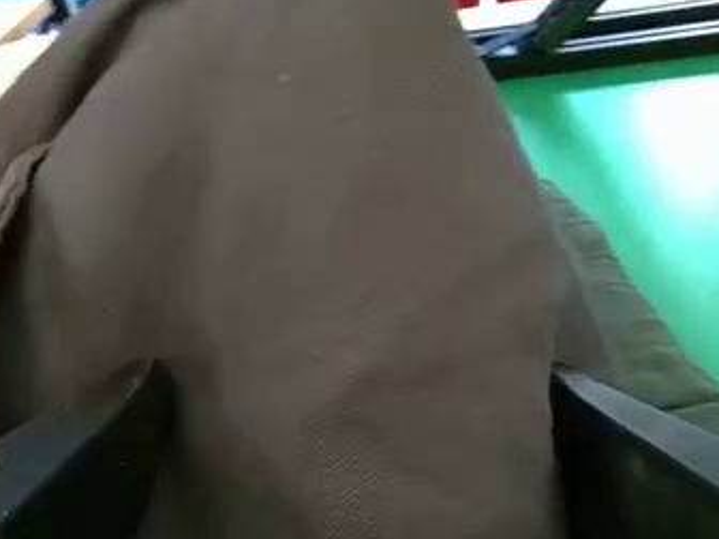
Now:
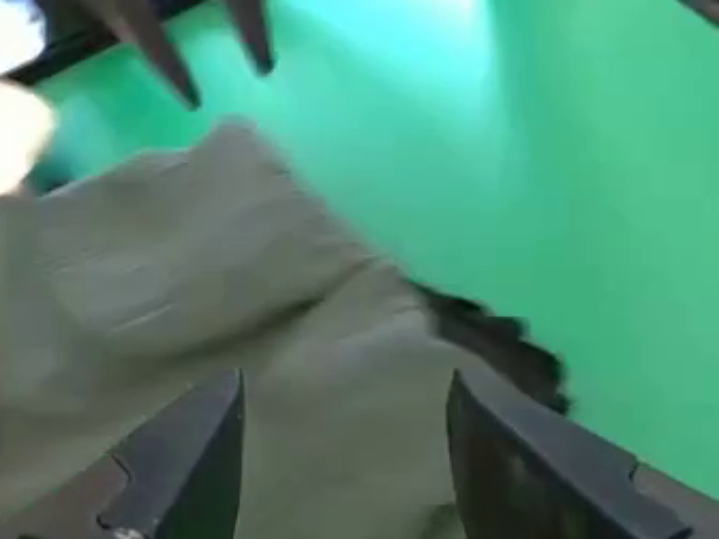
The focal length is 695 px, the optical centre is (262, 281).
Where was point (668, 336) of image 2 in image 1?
out of view
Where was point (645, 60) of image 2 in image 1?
out of view
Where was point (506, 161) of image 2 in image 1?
out of view
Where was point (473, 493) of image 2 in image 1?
on the gripper
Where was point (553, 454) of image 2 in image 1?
on the gripper
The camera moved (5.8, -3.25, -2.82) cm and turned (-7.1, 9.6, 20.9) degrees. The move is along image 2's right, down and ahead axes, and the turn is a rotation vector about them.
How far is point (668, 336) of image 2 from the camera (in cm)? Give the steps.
In image 1: out of view, so can't triangulate
Estimated depth ≈ 27.8 cm
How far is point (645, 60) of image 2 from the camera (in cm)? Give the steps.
In image 1: out of view, so can't triangulate
Estimated depth ≈ 37.4 cm
